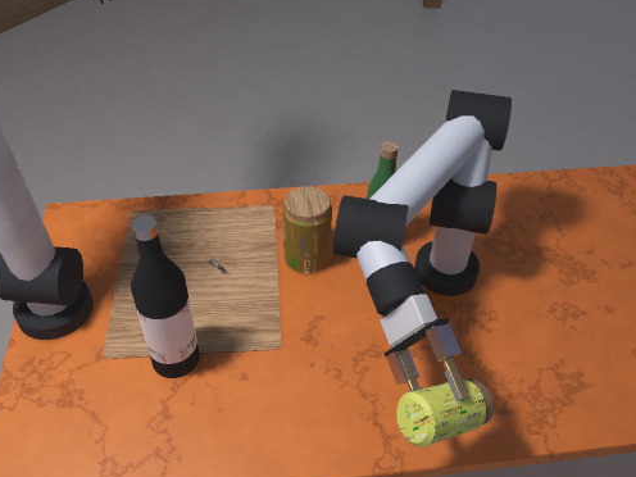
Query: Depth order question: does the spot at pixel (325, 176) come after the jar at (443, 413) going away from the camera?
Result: yes
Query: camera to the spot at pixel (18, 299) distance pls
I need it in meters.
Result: about 0.994m
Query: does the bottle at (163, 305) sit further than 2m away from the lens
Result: no
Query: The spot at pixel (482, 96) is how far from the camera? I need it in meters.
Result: about 1.003m
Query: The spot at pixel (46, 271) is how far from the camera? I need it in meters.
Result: about 0.968m
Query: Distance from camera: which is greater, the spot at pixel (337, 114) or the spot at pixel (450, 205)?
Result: the spot at pixel (337, 114)
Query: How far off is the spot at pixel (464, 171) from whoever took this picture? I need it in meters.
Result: about 1.007m
